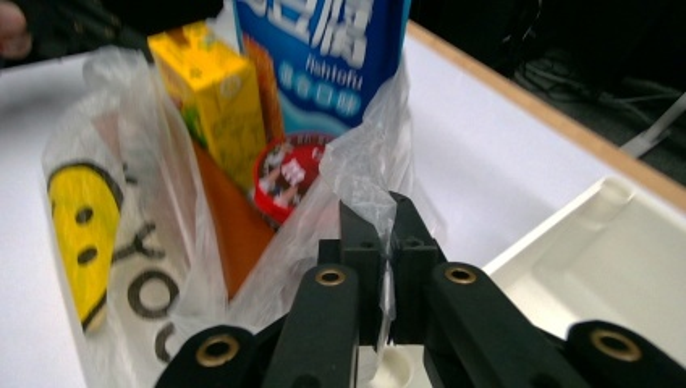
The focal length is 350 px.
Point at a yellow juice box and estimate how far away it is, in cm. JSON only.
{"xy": [207, 75], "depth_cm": 20.3}
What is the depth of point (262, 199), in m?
0.191
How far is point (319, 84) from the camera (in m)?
0.203
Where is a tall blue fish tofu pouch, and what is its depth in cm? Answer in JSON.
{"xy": [322, 44], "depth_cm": 18.6}
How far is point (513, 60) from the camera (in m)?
1.596
